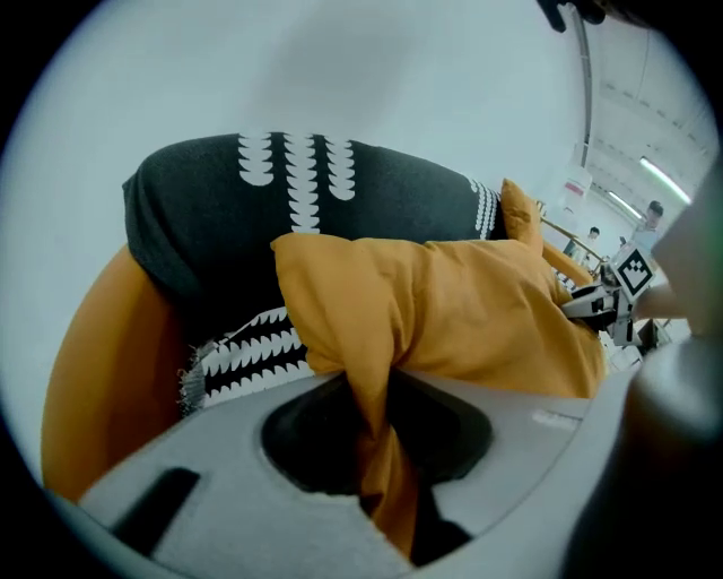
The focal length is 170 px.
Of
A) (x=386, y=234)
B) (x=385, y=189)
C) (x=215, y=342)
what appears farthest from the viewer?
(x=386, y=234)

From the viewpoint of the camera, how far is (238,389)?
0.19m

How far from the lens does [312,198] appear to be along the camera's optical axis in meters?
0.24

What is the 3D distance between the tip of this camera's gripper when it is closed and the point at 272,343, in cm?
21.9

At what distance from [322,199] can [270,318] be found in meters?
0.22

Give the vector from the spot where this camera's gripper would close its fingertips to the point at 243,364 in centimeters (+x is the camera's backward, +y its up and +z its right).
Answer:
(-10.6, -6.7, -19.6)

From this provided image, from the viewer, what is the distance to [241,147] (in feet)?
0.54

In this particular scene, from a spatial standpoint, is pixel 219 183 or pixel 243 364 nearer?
pixel 219 183

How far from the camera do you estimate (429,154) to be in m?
0.37

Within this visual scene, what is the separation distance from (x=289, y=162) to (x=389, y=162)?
0.608 feet

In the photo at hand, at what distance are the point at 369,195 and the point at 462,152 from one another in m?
0.40

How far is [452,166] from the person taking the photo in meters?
0.43

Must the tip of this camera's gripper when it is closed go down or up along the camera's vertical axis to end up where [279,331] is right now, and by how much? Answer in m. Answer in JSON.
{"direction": "down", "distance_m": 0.025}

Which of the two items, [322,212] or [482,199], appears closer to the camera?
[322,212]

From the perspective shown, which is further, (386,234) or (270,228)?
(386,234)

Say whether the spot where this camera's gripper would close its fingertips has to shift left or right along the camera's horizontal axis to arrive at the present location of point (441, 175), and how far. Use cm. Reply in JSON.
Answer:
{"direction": "right", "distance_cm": 18.4}

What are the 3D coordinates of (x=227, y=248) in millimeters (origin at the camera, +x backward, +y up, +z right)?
(-204, 56, -199)

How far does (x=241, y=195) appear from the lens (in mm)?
188

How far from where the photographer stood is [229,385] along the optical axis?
0.618 feet

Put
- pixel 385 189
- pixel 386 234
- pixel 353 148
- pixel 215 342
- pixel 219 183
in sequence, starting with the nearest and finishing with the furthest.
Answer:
pixel 219 183 → pixel 215 342 → pixel 353 148 → pixel 385 189 → pixel 386 234

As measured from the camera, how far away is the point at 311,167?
22.3 centimetres

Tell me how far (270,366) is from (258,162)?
29.7 centimetres

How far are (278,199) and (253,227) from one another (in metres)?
0.06

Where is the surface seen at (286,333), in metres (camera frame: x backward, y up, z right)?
(-0.272, -0.080, -0.136)

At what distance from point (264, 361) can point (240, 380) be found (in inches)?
1.86

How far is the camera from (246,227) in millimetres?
210

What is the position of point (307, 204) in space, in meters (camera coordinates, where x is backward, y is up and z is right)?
(-0.244, 0.129, -0.090)
